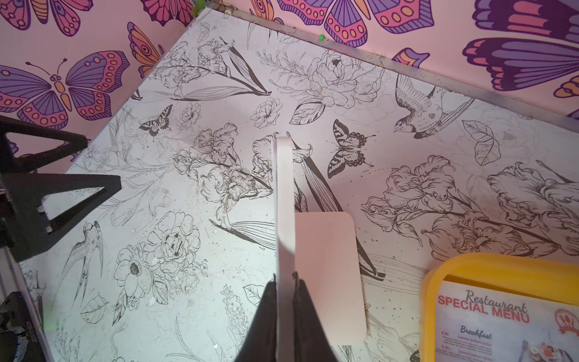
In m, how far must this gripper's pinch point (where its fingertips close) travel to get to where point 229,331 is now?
0.258

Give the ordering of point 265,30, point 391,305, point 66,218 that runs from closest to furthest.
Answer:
1. point 66,218
2. point 391,305
3. point 265,30

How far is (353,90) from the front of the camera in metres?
0.355

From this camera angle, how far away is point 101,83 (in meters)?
0.520

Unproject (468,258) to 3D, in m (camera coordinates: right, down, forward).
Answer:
(0.170, 0.069, 0.187)

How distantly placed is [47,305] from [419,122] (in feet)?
2.355

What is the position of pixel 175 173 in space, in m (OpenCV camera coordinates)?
(-0.213, -0.006, 0.399)

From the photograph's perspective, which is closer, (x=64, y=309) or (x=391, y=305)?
(x=391, y=305)

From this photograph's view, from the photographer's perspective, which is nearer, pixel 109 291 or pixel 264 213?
pixel 264 213

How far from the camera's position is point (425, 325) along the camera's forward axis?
0.595 feet

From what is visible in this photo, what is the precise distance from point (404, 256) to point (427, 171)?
0.379 feet

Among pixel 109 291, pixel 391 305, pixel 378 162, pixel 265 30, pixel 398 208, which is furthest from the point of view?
pixel 265 30

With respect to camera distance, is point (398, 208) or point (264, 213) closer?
point (398, 208)

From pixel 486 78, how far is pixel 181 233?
53.6 cm

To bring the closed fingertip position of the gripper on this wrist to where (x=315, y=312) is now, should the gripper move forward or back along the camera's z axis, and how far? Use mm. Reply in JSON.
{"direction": "back", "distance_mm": 21}

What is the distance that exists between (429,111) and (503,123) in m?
0.089

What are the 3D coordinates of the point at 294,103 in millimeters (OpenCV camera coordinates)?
(19, -128, 379)

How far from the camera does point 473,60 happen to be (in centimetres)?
29.8

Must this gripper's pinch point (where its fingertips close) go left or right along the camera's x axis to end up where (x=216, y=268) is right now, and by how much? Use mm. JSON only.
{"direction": "left", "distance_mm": 108}

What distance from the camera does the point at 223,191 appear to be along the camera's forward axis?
36.0 cm

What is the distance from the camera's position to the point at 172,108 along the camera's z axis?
1.505 ft

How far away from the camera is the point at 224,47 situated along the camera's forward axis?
0.477 m

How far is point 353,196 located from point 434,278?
0.434ft

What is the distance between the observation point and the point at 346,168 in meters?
0.317

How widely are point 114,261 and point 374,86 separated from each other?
547 millimetres

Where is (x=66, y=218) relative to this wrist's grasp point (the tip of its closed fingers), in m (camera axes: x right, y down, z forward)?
(-0.200, -0.015, 0.091)

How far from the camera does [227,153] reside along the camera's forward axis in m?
0.383
